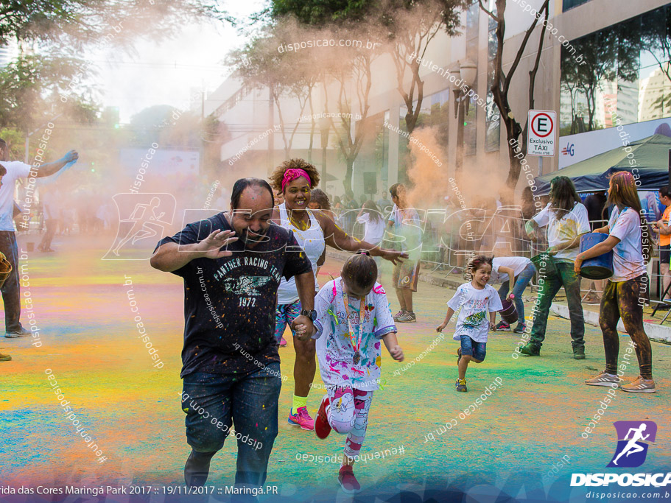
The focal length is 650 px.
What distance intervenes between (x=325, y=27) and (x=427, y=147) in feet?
26.4

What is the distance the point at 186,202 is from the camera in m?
11.0

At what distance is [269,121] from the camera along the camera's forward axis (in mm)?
14468

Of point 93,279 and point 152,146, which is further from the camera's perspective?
point 93,279

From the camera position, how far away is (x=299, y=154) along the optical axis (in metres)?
21.0

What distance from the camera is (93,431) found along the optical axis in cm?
405

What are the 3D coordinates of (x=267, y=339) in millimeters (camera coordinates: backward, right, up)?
(-2926, -306, -392)

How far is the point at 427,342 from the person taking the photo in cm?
743

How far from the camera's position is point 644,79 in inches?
573

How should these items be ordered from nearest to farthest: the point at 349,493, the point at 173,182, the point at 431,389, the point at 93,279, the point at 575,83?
the point at 349,493, the point at 431,389, the point at 173,182, the point at 93,279, the point at 575,83

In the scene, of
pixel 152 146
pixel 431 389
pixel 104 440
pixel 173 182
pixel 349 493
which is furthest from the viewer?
pixel 173 182

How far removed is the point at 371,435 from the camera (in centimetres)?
413

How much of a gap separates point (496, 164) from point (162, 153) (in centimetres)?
1334

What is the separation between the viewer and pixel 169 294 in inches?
433

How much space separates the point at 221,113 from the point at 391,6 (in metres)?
5.67

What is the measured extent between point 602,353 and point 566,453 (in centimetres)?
370

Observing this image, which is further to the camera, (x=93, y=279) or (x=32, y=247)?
(x=32, y=247)

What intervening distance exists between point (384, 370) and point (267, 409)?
3237 mm

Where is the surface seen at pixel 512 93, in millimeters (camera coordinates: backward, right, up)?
(-19534, 5278, 4706)

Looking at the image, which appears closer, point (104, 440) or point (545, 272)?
point (104, 440)

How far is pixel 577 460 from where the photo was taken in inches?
147

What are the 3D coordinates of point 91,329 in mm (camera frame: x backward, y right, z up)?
(-7670, -2859, -916)

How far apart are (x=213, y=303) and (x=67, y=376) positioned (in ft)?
10.6
